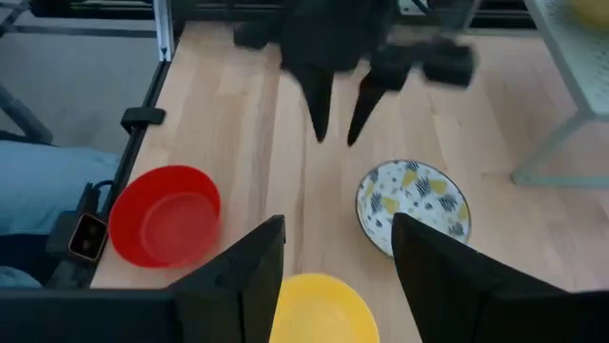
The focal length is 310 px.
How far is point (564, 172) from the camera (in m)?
0.409
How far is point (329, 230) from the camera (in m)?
0.370
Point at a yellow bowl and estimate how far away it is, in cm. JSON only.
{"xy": [322, 312], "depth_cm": 31.8}
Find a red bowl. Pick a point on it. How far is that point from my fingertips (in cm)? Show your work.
Where the fingertips would meet: at (335, 225), depth ≈ 10.9 cm
Red bowl: at (164, 224), depth ≈ 37.2 cm
Ahead = object depth - fingertip depth = 37.2 - 10.9 = 26.3 cm
Right of the fingertips ≈ -18.2 cm
Down from the fingertips ≈ 4.4 cm
Straight-line distance = √(ahead² + right² + down²) = √(26.3² + (-18.2)² + 4.4²) = 32.3 cm
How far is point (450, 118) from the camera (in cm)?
45.4
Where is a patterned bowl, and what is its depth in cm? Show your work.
Position in the image: (404, 187)
Edge pixels: (358, 215), (461, 195)
Size in the image = √((461 - 358)² + (215 - 195)²) = 105 px
Physical size ≈ 12.0 cm
Depth = focal length × physical size / size in the image = 310 × 12.0 / 105 = 35.4 cm
